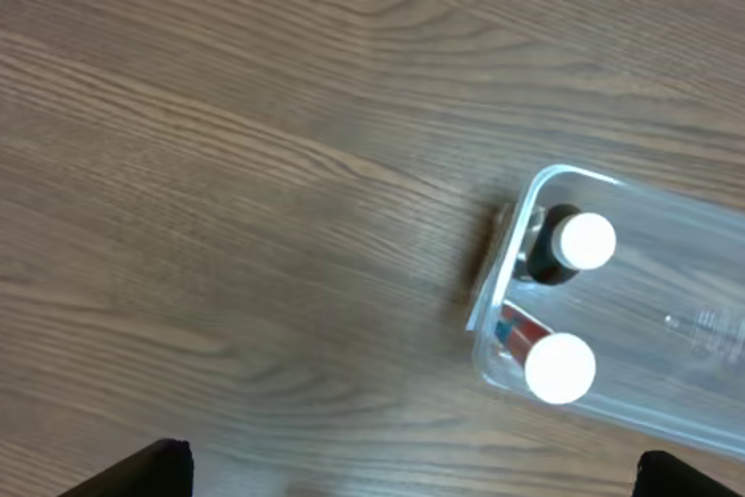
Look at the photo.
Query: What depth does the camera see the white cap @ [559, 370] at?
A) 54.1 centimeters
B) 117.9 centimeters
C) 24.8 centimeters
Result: C
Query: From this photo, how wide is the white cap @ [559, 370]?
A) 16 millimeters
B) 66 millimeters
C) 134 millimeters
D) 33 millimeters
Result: D
